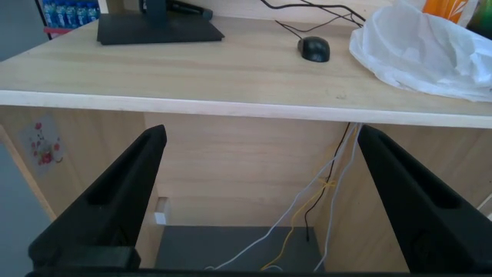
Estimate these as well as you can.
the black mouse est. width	5 cm
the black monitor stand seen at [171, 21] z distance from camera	53 cm
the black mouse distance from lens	45 cm
